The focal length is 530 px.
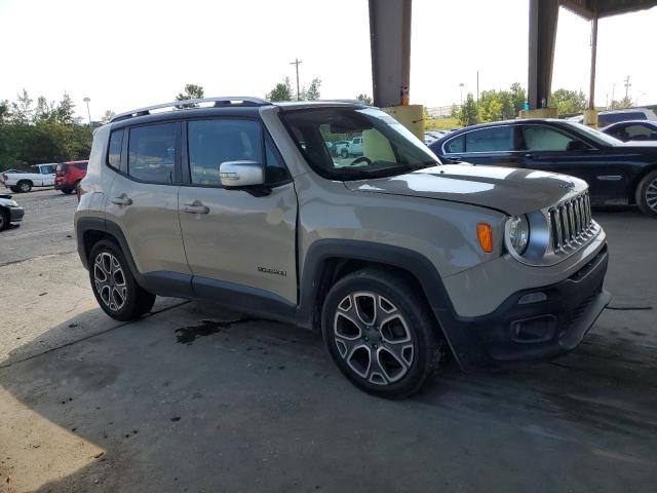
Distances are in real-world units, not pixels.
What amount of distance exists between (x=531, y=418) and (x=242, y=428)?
5.30 feet

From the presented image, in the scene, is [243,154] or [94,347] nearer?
[243,154]

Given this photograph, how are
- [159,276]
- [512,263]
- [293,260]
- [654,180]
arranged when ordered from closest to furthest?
[512,263] < [293,260] < [159,276] < [654,180]

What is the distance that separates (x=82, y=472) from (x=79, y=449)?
246 mm

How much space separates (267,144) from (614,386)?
8.74ft

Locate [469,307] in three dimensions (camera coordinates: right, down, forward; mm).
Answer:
(736, 318, 2744)

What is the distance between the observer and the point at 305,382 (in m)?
3.53

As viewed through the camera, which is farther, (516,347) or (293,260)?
(293,260)

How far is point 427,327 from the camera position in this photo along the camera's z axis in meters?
2.91

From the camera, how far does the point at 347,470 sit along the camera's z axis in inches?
101

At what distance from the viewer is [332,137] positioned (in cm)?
378

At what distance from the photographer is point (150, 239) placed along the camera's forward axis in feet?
14.4

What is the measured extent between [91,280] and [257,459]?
323cm

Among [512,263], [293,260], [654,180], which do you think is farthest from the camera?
[654,180]

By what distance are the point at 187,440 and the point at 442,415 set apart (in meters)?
1.45

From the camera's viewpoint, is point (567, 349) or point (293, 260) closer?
point (567, 349)

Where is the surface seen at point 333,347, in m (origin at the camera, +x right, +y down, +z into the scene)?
(0.03, 0.65, 3.37)

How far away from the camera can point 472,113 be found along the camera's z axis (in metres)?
71.9

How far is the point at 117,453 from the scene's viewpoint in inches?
113

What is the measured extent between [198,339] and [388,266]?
6.94 feet

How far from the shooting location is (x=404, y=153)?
13.2 feet

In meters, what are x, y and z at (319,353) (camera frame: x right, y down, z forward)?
(-0.07, 0.81, 3.96)

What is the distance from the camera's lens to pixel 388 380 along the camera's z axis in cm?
315
